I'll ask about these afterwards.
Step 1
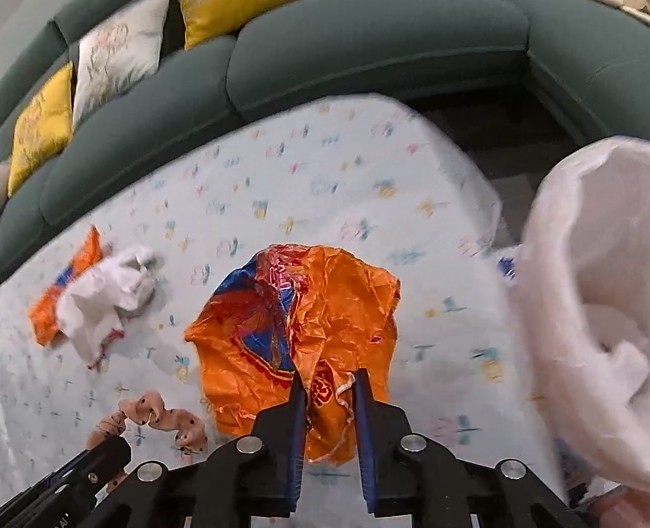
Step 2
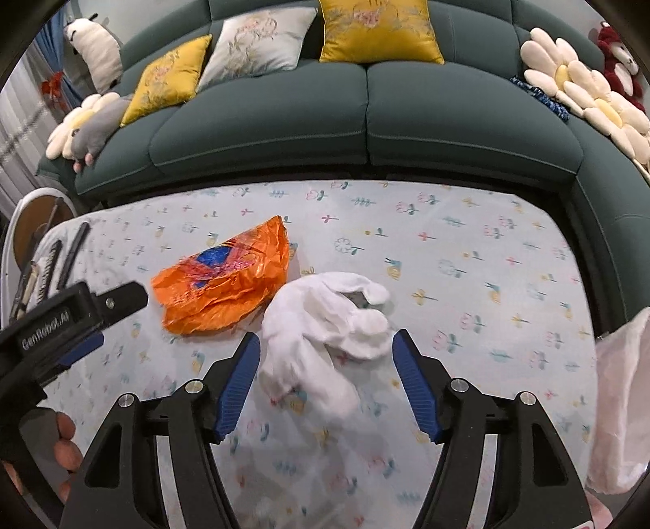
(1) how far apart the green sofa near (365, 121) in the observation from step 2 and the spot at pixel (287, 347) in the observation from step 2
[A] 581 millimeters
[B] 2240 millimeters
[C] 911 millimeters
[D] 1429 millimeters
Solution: [A]
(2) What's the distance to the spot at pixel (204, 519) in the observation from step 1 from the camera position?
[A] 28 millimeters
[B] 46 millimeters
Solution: [B]
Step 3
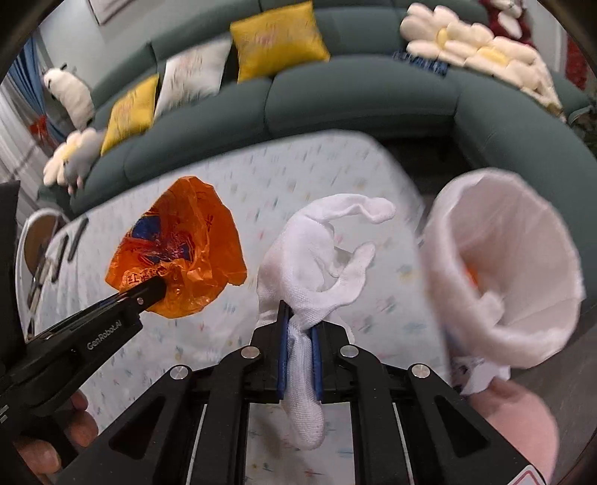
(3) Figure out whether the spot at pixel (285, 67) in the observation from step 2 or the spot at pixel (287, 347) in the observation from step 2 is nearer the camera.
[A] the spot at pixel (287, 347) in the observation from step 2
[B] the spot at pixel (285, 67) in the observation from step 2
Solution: [A]
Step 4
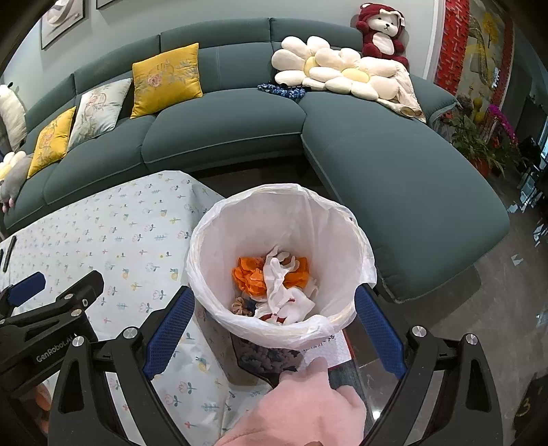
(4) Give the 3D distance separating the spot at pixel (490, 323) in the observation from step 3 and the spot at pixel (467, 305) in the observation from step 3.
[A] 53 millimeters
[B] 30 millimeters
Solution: [B]
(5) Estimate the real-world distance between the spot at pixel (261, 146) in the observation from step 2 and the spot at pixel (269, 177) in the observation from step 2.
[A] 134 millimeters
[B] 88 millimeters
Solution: [A]
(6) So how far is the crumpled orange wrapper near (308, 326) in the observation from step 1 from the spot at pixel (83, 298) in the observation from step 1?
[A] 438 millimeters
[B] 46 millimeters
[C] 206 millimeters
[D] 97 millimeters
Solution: [C]
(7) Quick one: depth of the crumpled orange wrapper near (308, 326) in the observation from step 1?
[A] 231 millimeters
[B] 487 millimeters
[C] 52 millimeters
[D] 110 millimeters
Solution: [D]
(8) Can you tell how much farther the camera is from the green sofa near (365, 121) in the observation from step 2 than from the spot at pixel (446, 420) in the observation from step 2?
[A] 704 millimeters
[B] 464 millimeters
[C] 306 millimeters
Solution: [B]
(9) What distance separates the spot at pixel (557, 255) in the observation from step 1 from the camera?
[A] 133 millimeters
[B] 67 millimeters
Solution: [A]
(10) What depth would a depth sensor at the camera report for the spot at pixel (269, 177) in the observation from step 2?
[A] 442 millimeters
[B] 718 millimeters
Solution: [B]
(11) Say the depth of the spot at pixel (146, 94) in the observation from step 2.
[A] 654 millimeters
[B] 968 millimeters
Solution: [A]
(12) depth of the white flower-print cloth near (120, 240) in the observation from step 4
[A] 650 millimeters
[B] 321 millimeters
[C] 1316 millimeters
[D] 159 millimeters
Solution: [B]
